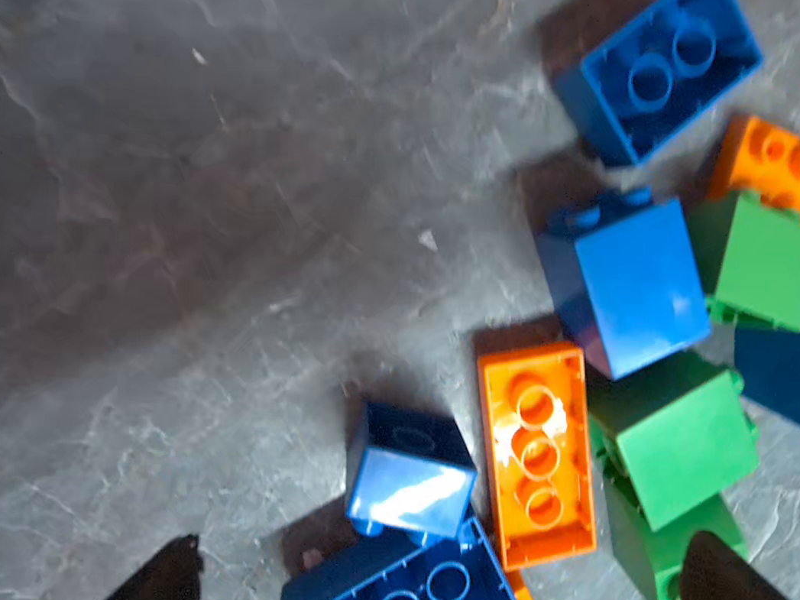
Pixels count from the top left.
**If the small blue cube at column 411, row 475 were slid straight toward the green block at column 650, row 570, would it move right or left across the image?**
right

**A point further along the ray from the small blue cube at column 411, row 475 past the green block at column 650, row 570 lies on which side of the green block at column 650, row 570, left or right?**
right

